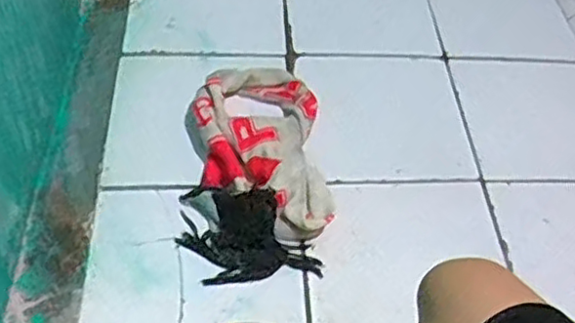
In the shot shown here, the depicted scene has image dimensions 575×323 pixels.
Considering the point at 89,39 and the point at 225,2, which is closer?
the point at 89,39

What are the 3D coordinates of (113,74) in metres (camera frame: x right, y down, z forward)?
(-0.305, -0.153, 1.197)

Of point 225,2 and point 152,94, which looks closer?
point 152,94

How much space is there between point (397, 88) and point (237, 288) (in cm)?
53.4

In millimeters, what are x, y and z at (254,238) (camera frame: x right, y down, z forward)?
(-47, 110, 958)

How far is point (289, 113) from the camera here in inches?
44.67

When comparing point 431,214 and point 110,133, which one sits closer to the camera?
point 431,214

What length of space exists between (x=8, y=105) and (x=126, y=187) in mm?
213

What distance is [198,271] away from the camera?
3.074 feet

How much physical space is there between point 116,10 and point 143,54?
0.458 feet

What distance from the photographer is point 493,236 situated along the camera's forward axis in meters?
1.015

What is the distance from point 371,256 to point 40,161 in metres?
0.514

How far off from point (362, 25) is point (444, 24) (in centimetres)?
39.9

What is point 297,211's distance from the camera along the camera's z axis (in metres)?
0.970

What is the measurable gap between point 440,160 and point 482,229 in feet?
0.833

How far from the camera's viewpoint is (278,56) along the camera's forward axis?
1.246 meters

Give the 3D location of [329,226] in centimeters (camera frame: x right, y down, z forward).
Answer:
(6.1, 9.5, 96.8)

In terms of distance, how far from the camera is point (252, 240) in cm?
95.7

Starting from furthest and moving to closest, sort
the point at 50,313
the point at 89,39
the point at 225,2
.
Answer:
the point at 225,2 > the point at 89,39 > the point at 50,313

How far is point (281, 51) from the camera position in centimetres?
125.4

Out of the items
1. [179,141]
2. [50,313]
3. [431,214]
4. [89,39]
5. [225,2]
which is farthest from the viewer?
[225,2]

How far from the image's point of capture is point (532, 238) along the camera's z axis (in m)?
1.036

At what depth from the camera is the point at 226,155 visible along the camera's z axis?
3.389 ft
